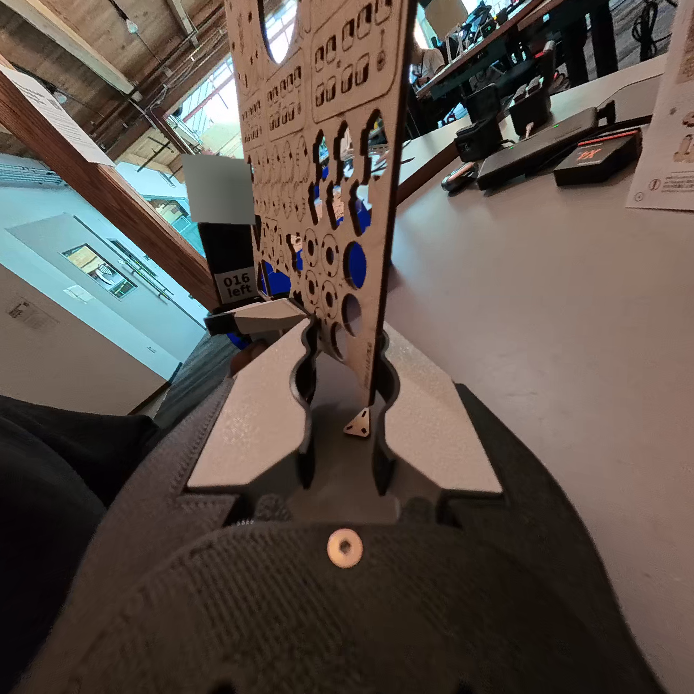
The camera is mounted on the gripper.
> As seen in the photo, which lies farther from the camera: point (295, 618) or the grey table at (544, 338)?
grey table at (544, 338)
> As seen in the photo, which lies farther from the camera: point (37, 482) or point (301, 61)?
point (37, 482)
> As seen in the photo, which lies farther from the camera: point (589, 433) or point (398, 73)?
point (589, 433)
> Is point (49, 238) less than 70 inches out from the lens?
Nope
